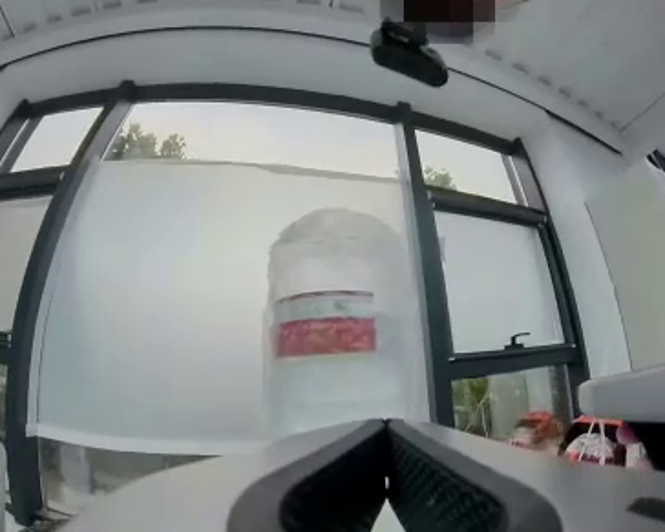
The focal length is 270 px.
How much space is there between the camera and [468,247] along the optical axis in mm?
1283

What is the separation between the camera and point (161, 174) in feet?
4.027

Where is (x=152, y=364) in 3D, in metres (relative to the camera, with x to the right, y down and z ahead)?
(-0.668, 0.344, 0.911)

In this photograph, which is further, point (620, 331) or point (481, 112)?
point (481, 112)

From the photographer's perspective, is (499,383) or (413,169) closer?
(499,383)

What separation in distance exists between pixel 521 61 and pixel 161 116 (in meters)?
2.336

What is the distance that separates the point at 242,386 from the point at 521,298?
1370 mm

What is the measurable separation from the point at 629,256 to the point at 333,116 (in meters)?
1.804

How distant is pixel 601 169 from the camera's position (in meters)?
1.458

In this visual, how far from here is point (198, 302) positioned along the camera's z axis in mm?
1025

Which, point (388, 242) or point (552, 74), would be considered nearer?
point (388, 242)

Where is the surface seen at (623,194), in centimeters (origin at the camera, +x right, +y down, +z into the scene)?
(145.3, -40.7, 92.3)

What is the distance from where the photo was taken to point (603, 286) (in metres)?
1.012

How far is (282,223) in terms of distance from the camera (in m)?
1.204

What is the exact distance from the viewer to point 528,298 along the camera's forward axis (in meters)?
1.228

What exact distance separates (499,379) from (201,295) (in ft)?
4.494

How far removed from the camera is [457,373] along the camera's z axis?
98.4 centimetres
